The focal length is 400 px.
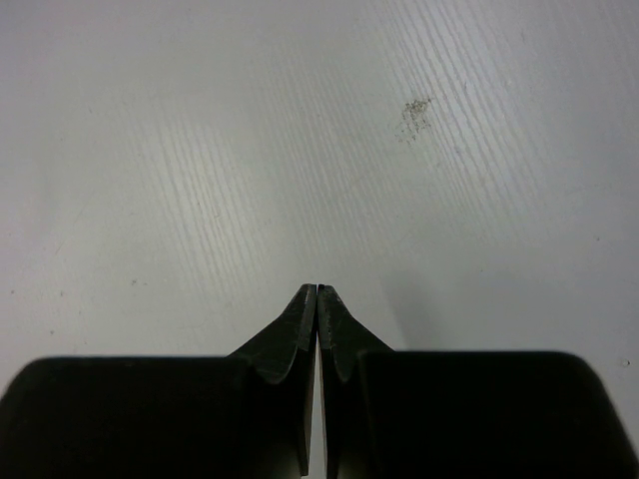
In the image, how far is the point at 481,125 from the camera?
178 millimetres

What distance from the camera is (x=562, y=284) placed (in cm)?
16.9

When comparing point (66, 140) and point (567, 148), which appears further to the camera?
point (66, 140)

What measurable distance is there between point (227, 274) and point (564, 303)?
0.161 meters

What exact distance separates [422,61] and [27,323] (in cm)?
27.6

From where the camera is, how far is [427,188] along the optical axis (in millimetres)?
184

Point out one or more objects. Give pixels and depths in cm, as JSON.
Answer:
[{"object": "table", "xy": [200, 150], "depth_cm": 21.4}]

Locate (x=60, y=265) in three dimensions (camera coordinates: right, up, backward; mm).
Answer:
(-156, -17, -238)

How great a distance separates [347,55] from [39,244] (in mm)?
216

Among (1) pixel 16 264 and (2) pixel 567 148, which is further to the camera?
(1) pixel 16 264

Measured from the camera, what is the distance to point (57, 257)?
0.783 feet

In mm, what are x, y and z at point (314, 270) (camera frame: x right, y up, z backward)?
(-1, -17, -197)

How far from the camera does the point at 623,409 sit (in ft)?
0.536

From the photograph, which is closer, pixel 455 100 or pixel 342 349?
pixel 342 349

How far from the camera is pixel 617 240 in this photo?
0.539 feet

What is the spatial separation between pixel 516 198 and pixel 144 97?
0.669 feet

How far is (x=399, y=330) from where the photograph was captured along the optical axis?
0.187 meters

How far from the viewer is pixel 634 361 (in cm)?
16.2
